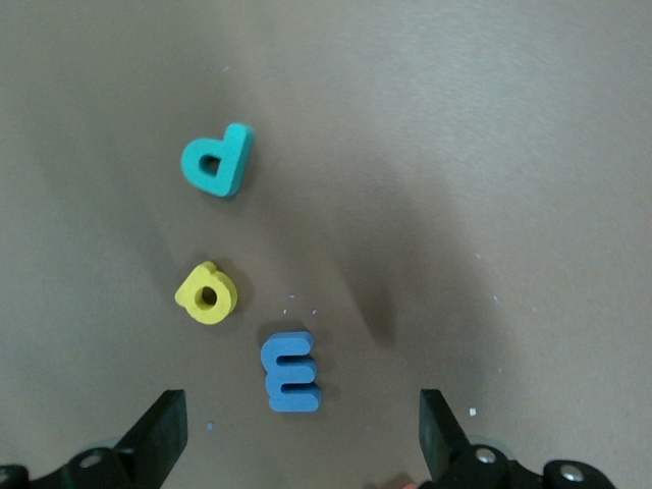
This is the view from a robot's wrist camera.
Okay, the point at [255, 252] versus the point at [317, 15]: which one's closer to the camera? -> the point at [317, 15]
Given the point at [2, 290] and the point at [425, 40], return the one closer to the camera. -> the point at [425, 40]
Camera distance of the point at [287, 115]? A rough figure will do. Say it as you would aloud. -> sixteen centimetres
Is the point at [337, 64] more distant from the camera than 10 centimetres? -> yes
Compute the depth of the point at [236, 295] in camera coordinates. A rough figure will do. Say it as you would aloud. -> eighteen centimetres
